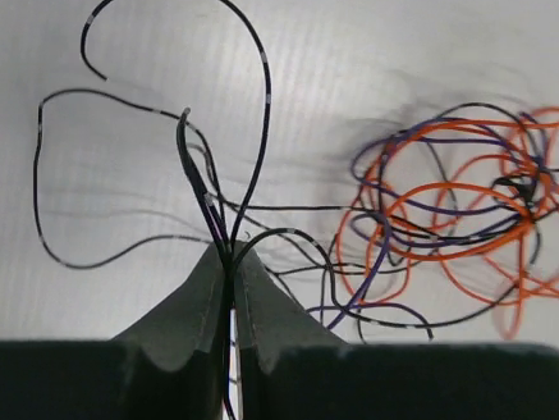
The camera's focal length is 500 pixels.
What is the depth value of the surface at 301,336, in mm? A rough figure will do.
Maybe 78 millimetres.
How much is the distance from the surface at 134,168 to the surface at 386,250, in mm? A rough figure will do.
That's roughly 120 millimetres.
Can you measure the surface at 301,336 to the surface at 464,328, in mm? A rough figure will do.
About 225 millimetres.
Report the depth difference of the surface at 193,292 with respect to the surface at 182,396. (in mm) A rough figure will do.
My estimate is 56 millimetres.
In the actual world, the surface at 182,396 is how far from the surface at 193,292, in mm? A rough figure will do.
Looks like 57 millimetres.
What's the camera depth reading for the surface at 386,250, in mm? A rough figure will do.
Around 236 millimetres.
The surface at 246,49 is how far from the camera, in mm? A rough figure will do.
192 millimetres.
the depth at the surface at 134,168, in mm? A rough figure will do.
Maybe 198 millimetres.
